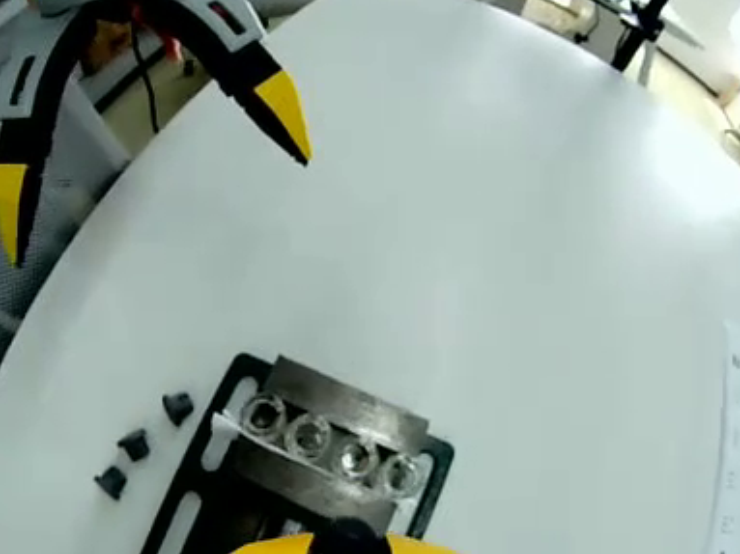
**the spot at (456, 489) vs the spot at (424, 311), which is further away**
The spot at (424, 311).

**Measured from the camera, is the spot at (283, 80) farther than the spot at (478, 101)?**
No.

**How far from the camera would you say the spot at (306, 336) is, in mm? Roughly is fine.**
241 mm.

**Can you measure the spot at (478, 101) to the spot at (283, 80), in mm? Roughly is fine.**
268 mm.

**Between the spot at (456, 489) and the spot at (8, 321), what's the distance, in mm? Roughly is fine.**
346 mm.

